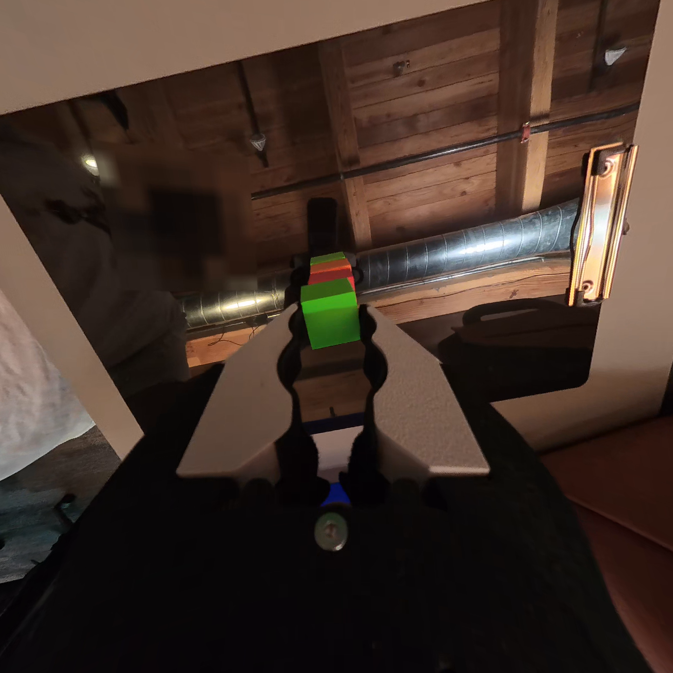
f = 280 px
The spot at pixel (68, 265) is how far from the camera? Use cm.
Approx. 21.4 cm
How far from the camera would you say the spot at pixel (572, 25) is? Use cm.
Approx. 17.2 cm
Between the spot at pixel (153, 400) and the spot at pixel (339, 240), what's closest to the camera?
The spot at pixel (339, 240)
What's the z-distance of the spot at pixel (558, 158) from the camera? Use cm.
Approx. 20.0 cm
Checking: how far is the spot at pixel (558, 158) from the spot at pixel (536, 143)? Use cm.
Approx. 2.1 cm
What is the distance between the camera and the spot at pixel (536, 143)? Use cm.
Approx. 19.6 cm
If you measured straight from the spot at pixel (572, 25) to the spot at pixel (153, 400) with a ruler, what would you get? Use cm.
Approx. 41.1 cm
How far is the spot at pixel (265, 436) from me, looking through this camera? Use cm.
Approx. 7.0 cm
